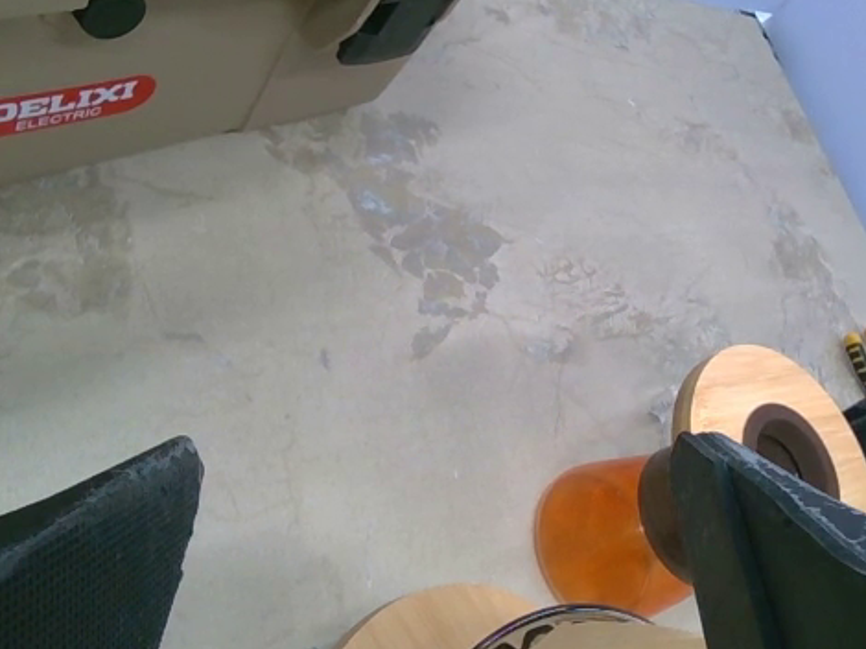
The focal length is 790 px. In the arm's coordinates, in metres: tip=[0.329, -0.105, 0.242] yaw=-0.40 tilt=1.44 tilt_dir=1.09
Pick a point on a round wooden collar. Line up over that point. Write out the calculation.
Round wooden collar: at (752, 397)
Spot straight below the gripper: (173, 644)
Gap right in the picture ≈ 0.197 m
Gap up in the picture ≈ 0.101 m
Picture right, in the arm's axes = (cos(yaw), sin(yaw)) = (cos(-0.40), sin(-0.40)) = (0.921, -0.389)
Picture up, in the arm's axes = (-sin(yaw), cos(yaw)) = (0.389, 0.921)
Move = gap right * picture right + gap up * picture up = 0.197 * (0.921, -0.389) + 0.101 * (0.389, 0.921) = (0.221, 0.016) m
Target = tip + move = (0.329, -0.105) + (0.221, 0.016) = (0.550, -0.089) m
Distance to move = sqrt(0.221^2 + 0.016^2) = 0.222 m
Lined up before moving (within 0.02 m)? 0.222 >= 0.02, so no
